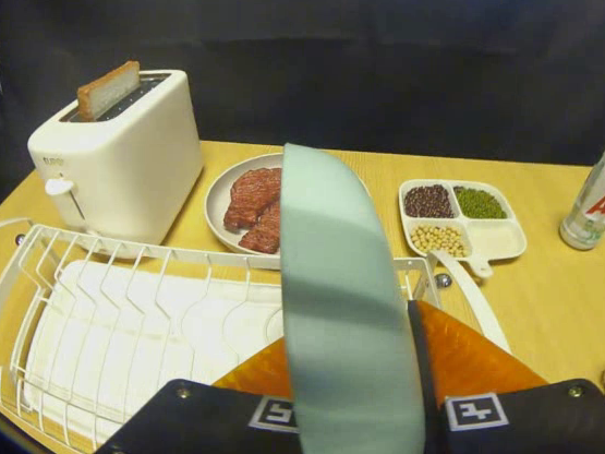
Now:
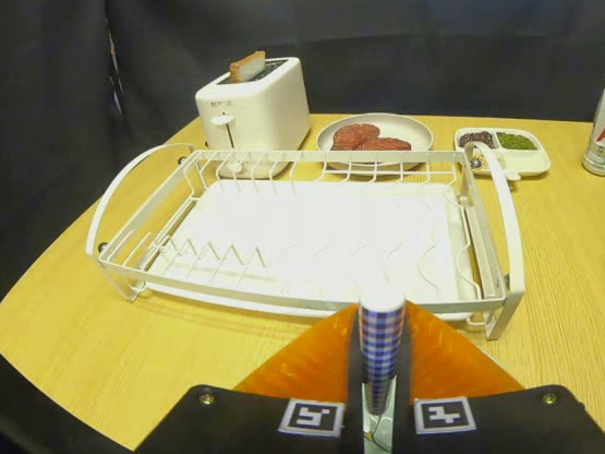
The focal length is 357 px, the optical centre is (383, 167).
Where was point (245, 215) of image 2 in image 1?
[111, 333]
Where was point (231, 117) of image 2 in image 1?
[71, 183]
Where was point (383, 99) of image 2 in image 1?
[303, 125]
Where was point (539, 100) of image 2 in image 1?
[496, 131]
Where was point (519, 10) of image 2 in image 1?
[489, 19]
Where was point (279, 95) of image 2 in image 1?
[146, 139]
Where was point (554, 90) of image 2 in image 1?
[518, 121]
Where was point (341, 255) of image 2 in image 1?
hidden
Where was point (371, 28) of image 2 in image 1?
[294, 28]
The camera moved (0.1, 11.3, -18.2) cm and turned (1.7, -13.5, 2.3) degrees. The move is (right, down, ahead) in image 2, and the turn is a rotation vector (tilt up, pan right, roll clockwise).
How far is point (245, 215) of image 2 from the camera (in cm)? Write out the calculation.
In image 1: (111, 333)
Lens distortion: too large to triangulate
Depth ~ 44.1 cm
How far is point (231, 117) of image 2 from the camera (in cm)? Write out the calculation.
In image 1: (71, 183)
Lens distortion: too large to triangulate
Depth ~ 46.4 cm
